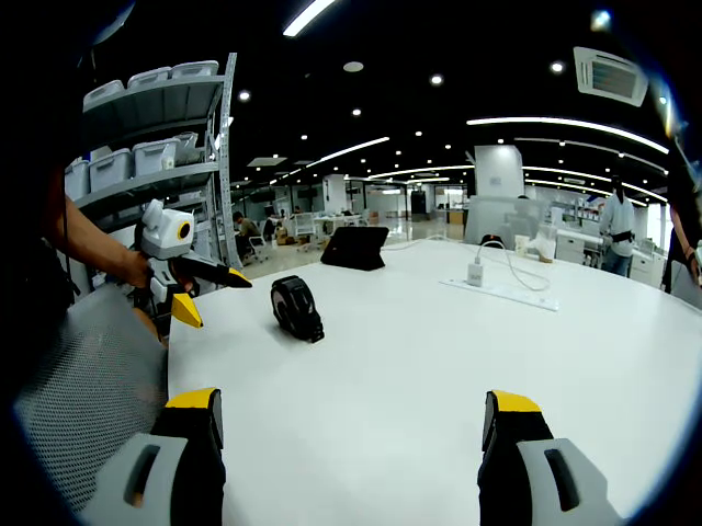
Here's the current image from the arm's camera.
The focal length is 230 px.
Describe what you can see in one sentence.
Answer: A wide-angle view of a large open office or workshop with a white table in front, a few dark objects on it, a hand at the left holding a gripper-like device, and two yellow-tipped gripper fingers at the bottom.
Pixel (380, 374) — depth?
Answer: 25.4 centimetres
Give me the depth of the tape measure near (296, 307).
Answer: 32.4 centimetres
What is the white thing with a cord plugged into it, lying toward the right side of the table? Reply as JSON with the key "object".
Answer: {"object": "power strip"}
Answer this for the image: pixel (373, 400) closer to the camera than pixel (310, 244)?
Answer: Yes
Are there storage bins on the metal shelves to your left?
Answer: Yes, there are.
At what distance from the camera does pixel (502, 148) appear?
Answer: 399.7 centimetres
